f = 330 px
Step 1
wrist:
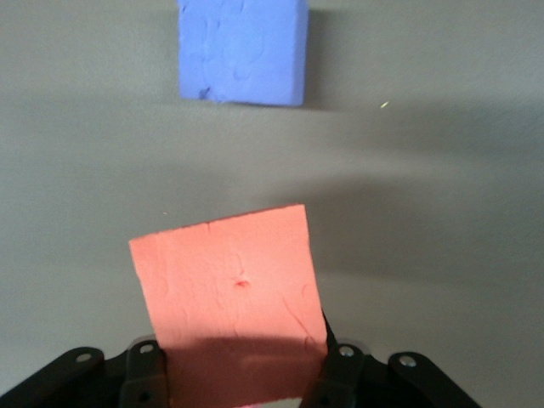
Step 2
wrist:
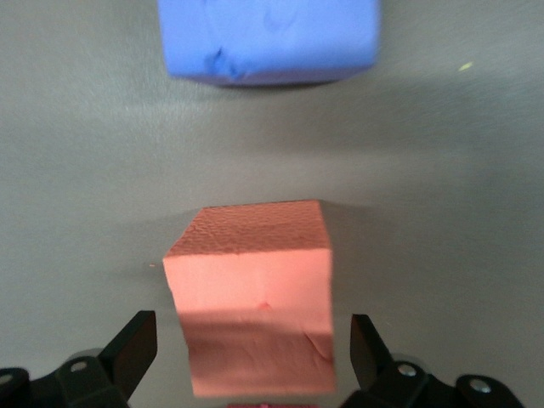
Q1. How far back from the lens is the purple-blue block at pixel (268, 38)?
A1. It's about 93 millimeters away.

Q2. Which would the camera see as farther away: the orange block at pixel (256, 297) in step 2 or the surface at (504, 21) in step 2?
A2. That would be the surface at (504, 21) in step 2.

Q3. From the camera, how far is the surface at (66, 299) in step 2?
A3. Around 193 millimeters.

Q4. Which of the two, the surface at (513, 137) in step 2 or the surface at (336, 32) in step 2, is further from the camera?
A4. the surface at (513, 137) in step 2

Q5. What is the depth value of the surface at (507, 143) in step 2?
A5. It's roughly 155 millimeters from the lens.

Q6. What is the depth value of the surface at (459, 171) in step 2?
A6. It's about 160 millimeters away.

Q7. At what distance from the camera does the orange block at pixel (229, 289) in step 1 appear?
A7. Close to 107 millimeters.

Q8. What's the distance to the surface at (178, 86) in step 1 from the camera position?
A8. It's roughly 235 millimeters from the lens.

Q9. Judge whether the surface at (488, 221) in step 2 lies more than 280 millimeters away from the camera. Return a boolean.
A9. False

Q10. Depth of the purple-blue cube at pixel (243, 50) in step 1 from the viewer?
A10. Close to 164 millimeters.

